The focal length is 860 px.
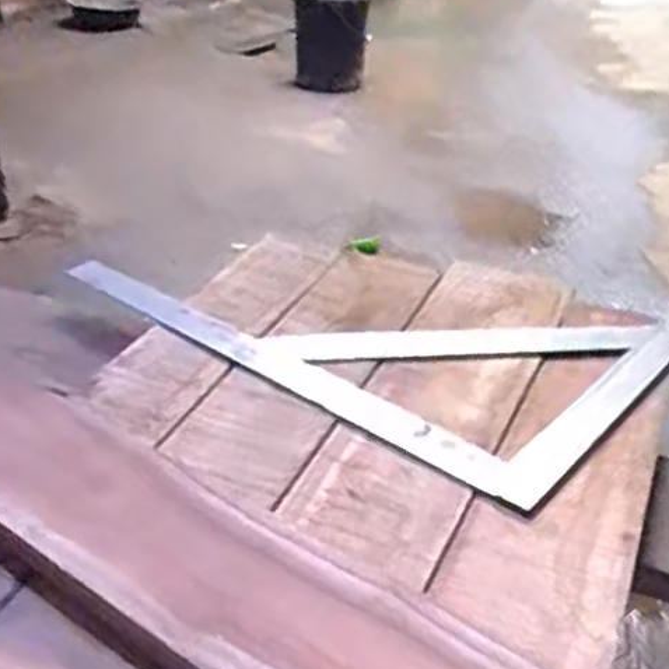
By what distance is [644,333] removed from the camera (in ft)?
2.930

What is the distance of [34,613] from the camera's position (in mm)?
590

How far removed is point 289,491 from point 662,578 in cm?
30.3

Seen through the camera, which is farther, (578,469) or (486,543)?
(578,469)

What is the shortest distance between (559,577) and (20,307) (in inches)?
27.27

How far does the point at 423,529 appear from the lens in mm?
651

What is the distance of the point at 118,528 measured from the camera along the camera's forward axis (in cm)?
62.7

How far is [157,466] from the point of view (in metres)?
0.650

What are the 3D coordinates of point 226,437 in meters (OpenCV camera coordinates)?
(-0.094, 0.089, 0.745)

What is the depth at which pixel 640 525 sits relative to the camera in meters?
0.668

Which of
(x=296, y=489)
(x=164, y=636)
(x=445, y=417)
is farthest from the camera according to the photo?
(x=445, y=417)

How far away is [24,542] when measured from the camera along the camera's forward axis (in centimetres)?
60.2

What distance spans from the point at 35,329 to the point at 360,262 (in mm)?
374

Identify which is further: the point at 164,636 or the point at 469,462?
the point at 469,462

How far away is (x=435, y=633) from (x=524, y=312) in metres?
0.484

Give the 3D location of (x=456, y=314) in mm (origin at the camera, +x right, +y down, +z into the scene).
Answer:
(134, -22, 945)

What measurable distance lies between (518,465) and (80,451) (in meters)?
0.357

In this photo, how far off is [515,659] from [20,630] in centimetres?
33.1

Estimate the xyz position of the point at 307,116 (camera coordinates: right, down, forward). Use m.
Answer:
(-0.089, -0.712, 2.872)

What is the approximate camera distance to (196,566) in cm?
60.5

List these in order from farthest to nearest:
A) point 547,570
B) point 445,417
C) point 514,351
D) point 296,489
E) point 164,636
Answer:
1. point 514,351
2. point 445,417
3. point 296,489
4. point 547,570
5. point 164,636

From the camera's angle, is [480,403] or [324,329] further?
[324,329]

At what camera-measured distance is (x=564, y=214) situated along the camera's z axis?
2.405 meters
